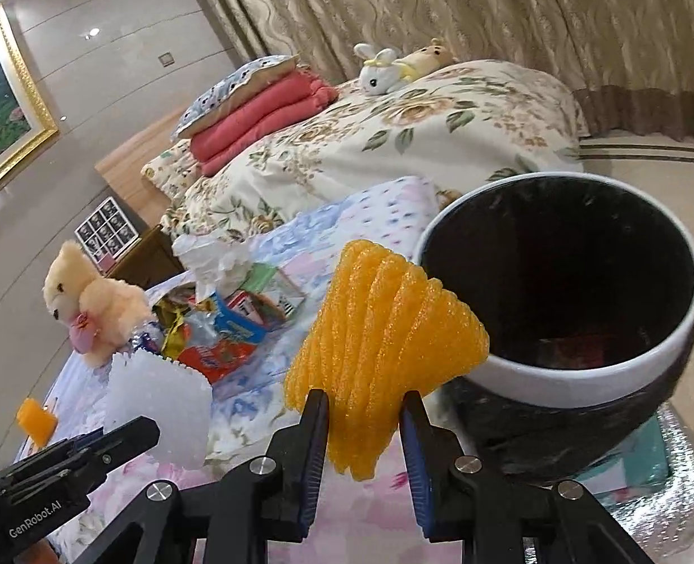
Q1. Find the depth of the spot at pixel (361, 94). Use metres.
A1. 1.120

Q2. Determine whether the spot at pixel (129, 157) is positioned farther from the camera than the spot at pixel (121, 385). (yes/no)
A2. Yes

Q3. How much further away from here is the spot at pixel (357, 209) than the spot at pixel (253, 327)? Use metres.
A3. 0.133

